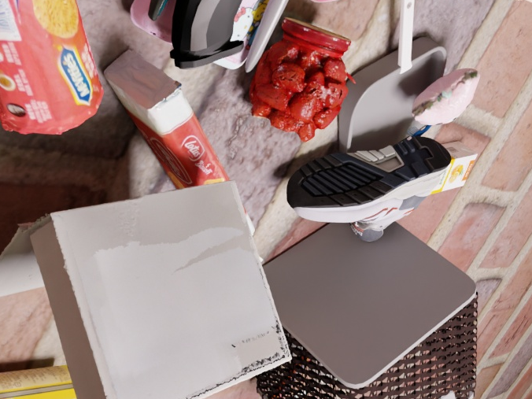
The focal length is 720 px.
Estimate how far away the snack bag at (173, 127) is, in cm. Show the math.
Edges: (125, 51), (210, 184)
True size ≈ 14.8 cm
Size in pixels = √((210 − 125)² + (184 − 51)²) = 158 px
Distance = focal length × true size / size in pixels = 720 × 14.8 / 158 = 67.4 cm
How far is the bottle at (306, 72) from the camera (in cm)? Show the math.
Edges: (324, 29), (280, 129)
True size ≈ 11.0 cm
Size in pixels = √((324 − 280)² + (129 − 29)²) = 109 px
Distance = focal length × true size / size in pixels = 720 × 11.0 / 109 = 72.7 cm
